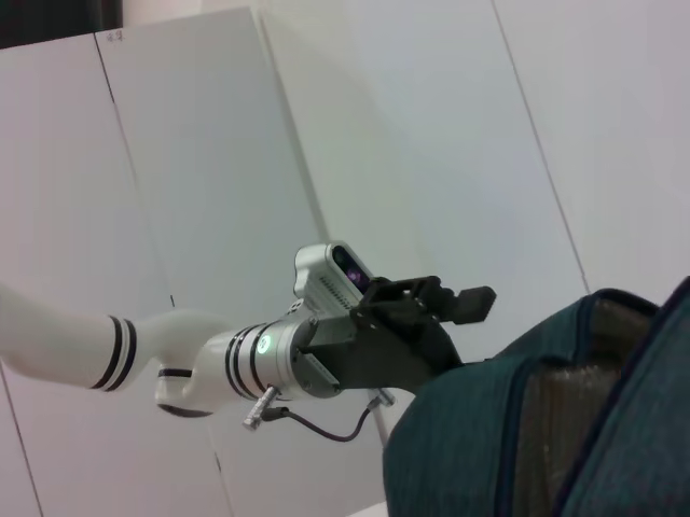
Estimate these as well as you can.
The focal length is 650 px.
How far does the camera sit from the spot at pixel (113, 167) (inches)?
The camera is 52.8 inches from the spot at pixel (113, 167).

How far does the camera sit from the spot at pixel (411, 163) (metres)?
Somewhere near 0.993 metres.

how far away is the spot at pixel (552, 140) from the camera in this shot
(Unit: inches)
Its depth is about 27.8 inches.

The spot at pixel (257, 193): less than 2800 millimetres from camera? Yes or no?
yes

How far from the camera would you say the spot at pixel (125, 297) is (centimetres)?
Estimated at 132.0 centimetres.

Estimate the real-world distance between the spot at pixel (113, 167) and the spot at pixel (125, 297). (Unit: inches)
Best guess: 10.6 inches.

